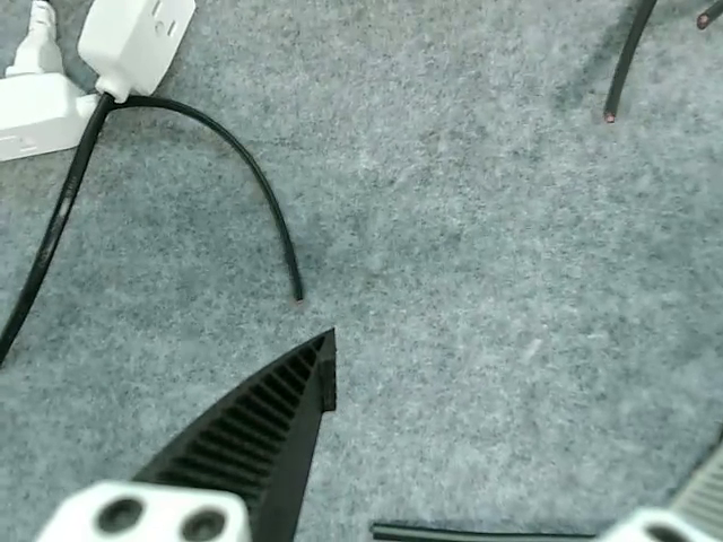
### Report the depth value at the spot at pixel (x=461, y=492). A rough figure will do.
Maybe 0.18 m.

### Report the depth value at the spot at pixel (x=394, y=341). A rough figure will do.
Maybe 0.18 m.

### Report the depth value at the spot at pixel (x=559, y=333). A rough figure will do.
Maybe 0.18 m.

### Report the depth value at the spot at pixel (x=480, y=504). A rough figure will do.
Maybe 0.17 m.

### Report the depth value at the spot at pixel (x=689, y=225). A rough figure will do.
Maybe 0.18 m.

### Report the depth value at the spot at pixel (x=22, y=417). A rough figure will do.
Maybe 0.20 m.

